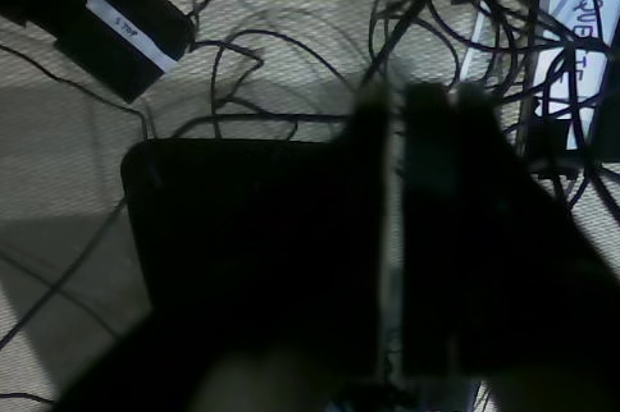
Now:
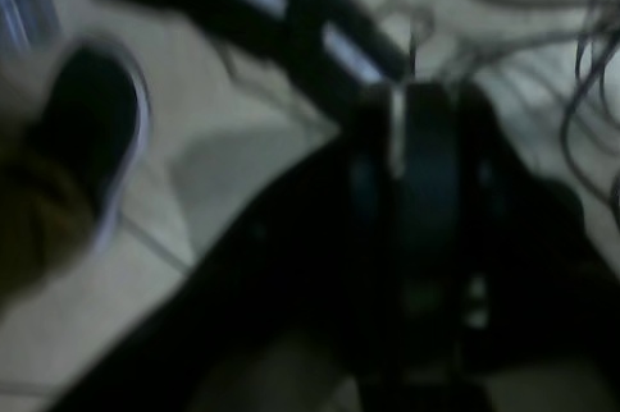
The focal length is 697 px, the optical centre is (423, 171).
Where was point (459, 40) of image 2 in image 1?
[241, 9]
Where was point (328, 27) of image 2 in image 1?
out of view
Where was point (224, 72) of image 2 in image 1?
out of view
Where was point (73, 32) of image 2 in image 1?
out of view
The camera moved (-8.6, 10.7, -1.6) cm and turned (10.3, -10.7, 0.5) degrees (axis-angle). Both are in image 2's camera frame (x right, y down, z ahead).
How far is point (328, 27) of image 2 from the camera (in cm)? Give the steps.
Same point in image 1: out of view, so can't triangulate
Depth: about 71.8 cm
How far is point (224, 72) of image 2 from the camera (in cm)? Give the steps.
Same point in image 1: out of view, so can't triangulate
Depth: about 79.9 cm
